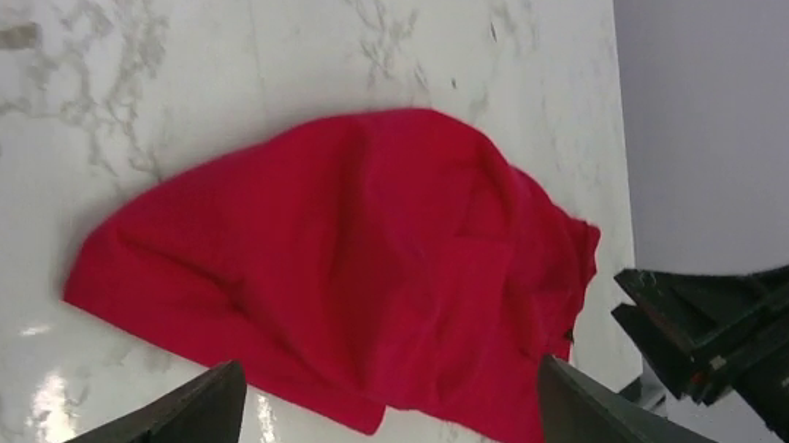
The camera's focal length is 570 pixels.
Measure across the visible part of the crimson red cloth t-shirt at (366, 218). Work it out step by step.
Actual span ≈ 18.3 cm
Opposite edges: (290, 400), (412, 110)
Span in pixels = √((412 - 290)² + (400 - 110)²) = 315 px
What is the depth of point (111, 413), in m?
0.234
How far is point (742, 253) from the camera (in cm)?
66.9
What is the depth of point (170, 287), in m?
0.241
